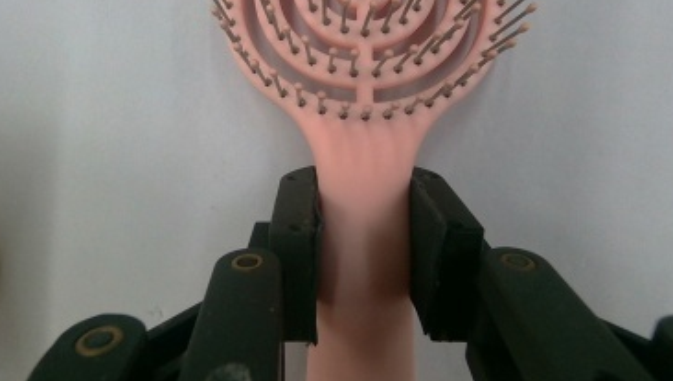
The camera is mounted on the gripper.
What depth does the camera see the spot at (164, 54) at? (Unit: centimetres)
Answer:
Around 11.3 centimetres.
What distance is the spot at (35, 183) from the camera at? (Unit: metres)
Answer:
I'd estimate 0.116 metres.
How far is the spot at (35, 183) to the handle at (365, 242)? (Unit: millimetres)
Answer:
That's roughly 103 millimetres.
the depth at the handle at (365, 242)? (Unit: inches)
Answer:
Its depth is about 3.3 inches.
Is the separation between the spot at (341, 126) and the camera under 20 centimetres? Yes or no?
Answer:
Yes.
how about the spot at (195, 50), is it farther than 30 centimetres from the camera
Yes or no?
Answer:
No.
